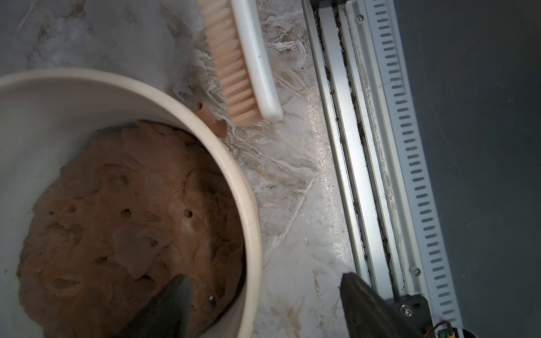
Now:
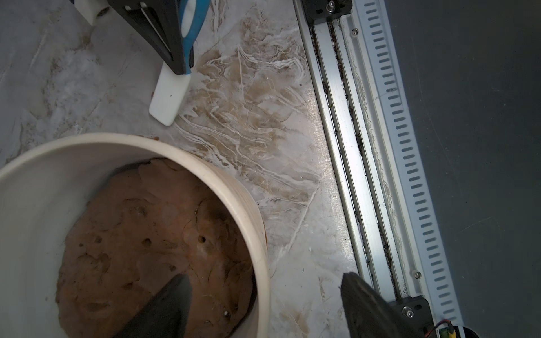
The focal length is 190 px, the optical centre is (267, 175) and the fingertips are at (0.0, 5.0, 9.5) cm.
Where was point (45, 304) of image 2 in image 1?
[4, 278]
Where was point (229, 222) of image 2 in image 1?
[219, 195]
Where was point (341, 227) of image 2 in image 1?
[339, 218]
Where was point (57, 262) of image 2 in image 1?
[22, 231]
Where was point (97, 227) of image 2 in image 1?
[71, 194]
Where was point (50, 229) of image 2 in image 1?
[15, 191]
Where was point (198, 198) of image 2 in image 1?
[186, 168]
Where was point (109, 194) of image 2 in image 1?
[87, 157]
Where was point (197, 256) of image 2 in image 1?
[182, 231]
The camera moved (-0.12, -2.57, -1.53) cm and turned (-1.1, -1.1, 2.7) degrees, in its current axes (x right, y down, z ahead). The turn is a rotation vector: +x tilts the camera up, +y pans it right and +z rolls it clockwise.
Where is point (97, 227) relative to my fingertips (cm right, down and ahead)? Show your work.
In image 1: (71, 194)
Lens distortion: small, but non-square pixels can throw off triangulation
Depth by eye ≈ 17.3 cm
Right of the camera ≈ -15.4 cm
Down from the camera ≈ 4.4 cm
Offset = (right, down, depth) − fingertips = (-15.4, 4.4, 17.3) − (0.0, 5.0, 9.5) = (-15.4, -0.6, 7.8) cm
Between the fingers? no
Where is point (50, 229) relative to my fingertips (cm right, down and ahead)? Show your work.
In image 1: (15, 191)
Lens distortion: small, but non-square pixels can throw off triangulation
Depth by eye ≈ 16.0 cm
Right of the camera ≈ -18.4 cm
Down from the camera ≈ 4.2 cm
Offset = (right, down, depth) − fingertips = (-18.4, 4.2, 16.0) − (0.0, 5.0, 9.5) = (-18.4, -0.8, 6.5) cm
Between the fingers? no
